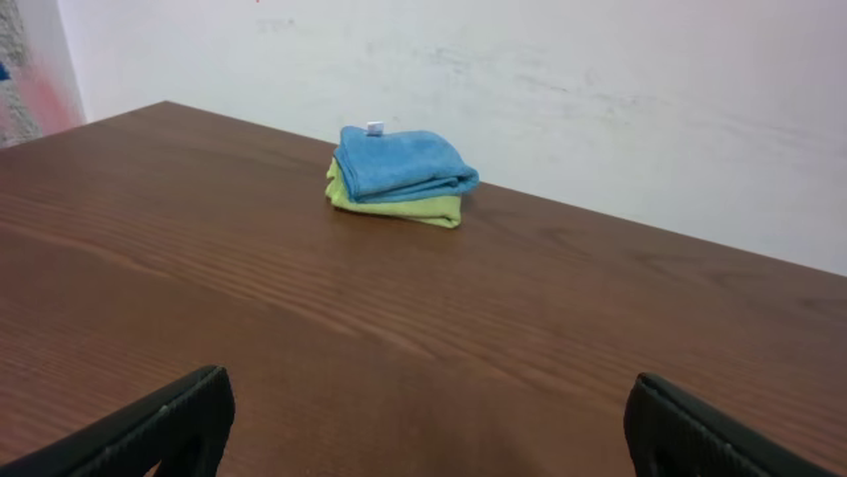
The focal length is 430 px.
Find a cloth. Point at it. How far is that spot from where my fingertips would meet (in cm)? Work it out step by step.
Where the fingertips would meet: at (423, 391), depth ≈ 9.5 cm
Cloth: at (401, 166), depth ≈ 48.6 cm
Forward = object depth − fingertip depth = 48.6 − 9.5 = 39.1 cm
Right of the fingertips ≈ -2.9 cm
Down from the fingertips ≈ -11.6 cm
Straight-line distance = √(forward² + right² + down²) = √(39.1² + (-2.9)² + (-11.6)²) = 40.9 cm
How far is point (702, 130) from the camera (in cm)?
56.3
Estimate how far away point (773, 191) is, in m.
0.576
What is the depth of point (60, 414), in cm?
24.4
